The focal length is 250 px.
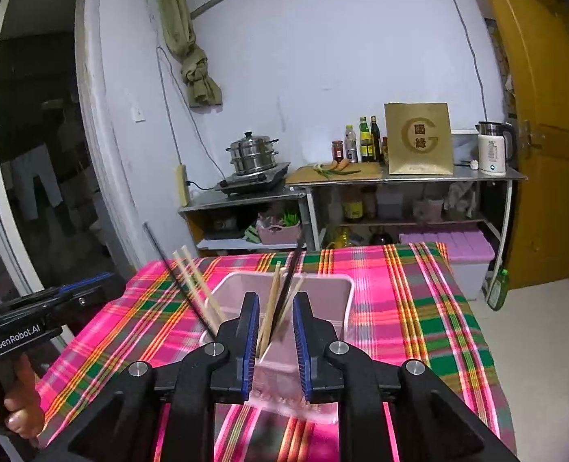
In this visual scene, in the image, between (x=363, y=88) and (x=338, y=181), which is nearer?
(x=338, y=181)

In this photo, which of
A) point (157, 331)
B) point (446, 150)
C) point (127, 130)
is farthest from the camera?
point (127, 130)

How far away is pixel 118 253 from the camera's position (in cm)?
169.2

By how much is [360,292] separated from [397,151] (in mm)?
766

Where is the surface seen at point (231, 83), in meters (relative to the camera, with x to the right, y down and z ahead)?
(-0.335, -0.970, 1.401)

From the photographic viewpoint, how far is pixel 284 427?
21.6cm

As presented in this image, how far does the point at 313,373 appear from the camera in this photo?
6.8 centimetres

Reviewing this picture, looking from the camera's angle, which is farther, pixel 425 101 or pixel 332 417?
pixel 425 101

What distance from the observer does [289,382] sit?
0.196 meters

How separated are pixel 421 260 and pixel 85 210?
3.348 meters

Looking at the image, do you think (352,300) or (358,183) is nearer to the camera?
(352,300)

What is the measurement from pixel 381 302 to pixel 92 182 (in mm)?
3130

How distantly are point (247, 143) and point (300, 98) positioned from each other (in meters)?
0.458

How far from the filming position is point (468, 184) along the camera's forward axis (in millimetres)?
1086

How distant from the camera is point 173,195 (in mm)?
1286

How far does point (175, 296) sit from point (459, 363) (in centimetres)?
54.1

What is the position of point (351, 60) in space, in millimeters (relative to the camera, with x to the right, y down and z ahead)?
(393, -978, 1155)

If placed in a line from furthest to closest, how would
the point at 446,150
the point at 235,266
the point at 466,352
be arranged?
the point at 446,150
the point at 235,266
the point at 466,352

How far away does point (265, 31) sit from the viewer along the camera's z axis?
1.187 m

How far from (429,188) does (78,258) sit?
358.3 centimetres

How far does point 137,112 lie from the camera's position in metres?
1.022

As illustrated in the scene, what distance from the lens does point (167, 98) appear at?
1.185 meters

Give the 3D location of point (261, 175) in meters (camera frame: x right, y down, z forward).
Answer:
(-0.112, -0.268, 1.187)
